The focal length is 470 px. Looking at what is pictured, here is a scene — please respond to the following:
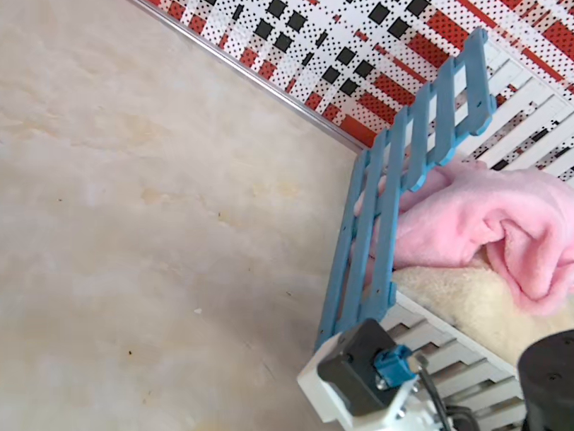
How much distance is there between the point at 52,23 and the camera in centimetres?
48.0

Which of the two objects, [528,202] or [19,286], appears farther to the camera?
[528,202]

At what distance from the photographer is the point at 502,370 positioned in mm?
420

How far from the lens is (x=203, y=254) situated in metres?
0.434

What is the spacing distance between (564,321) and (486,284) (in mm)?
150

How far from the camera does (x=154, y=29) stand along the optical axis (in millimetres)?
567

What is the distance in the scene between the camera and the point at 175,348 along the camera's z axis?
14.63 inches

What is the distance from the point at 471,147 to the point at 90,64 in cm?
44.5

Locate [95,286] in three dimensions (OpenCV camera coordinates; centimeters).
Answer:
(-14.9, 5.2, 36.0)

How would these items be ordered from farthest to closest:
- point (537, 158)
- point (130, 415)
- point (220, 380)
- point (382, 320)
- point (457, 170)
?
point (537, 158) → point (457, 170) → point (382, 320) → point (220, 380) → point (130, 415)

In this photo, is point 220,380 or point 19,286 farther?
point 220,380

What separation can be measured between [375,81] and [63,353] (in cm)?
50.6

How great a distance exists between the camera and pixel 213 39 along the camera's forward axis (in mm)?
644

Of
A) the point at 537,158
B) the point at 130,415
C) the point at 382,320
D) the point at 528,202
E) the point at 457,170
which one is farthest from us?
the point at 537,158

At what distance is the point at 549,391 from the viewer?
17.7 cm

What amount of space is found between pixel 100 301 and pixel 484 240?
34.9 cm

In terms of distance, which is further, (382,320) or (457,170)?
(457,170)

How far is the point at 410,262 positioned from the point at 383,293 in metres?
0.076

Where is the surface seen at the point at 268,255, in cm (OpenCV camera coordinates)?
(-2.0, 3.7, 47.7)

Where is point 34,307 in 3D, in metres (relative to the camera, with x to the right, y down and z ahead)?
(-0.181, 0.062, 0.328)

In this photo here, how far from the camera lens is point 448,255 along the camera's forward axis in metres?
0.454

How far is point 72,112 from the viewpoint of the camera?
0.435 metres

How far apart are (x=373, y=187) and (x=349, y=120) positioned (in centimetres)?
18.6
